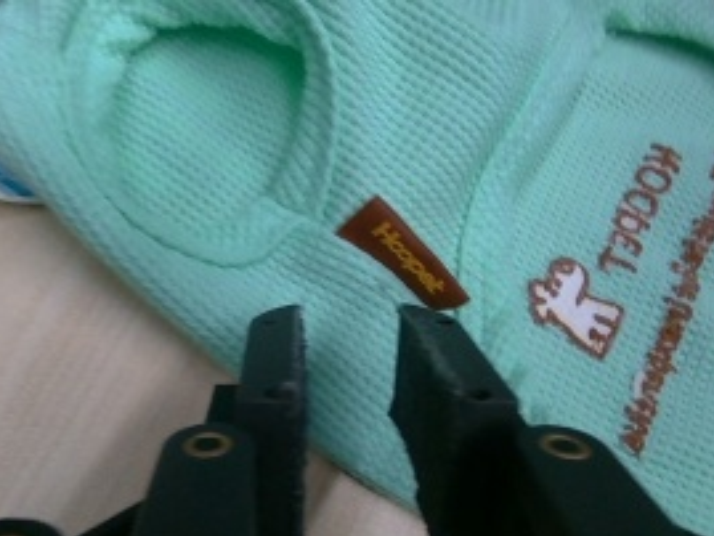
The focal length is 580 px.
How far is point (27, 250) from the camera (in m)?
0.130
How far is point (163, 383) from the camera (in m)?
0.124
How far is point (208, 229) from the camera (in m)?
0.117
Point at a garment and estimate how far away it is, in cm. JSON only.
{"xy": [611, 155], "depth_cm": 15.5}
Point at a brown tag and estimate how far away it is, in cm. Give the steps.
Position in the image: (375, 229)
Edges: (357, 213), (450, 307)
Apparent span = √((450 − 357)² + (307 − 213)²) = 132 px
Actual span ≈ 2.5 cm
Distance = focal length × actual span / apparent span = 580 × 2.5 / 132 = 11.0 cm
